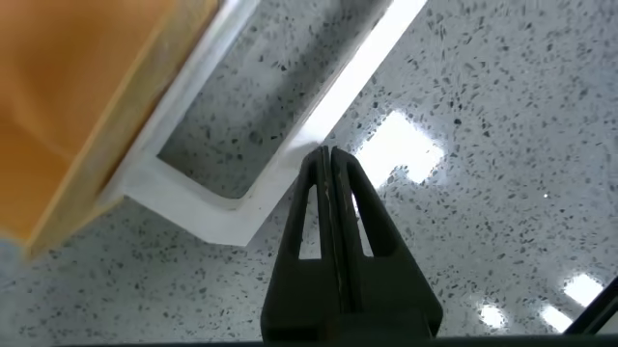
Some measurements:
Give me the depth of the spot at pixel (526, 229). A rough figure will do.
Approximately 19cm
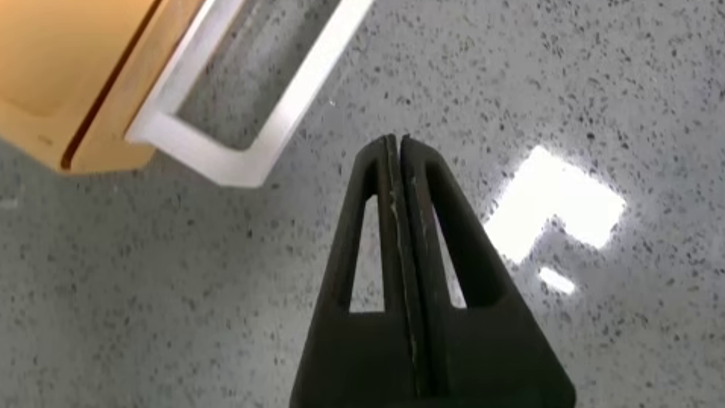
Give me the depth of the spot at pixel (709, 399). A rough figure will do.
Approximately 27cm
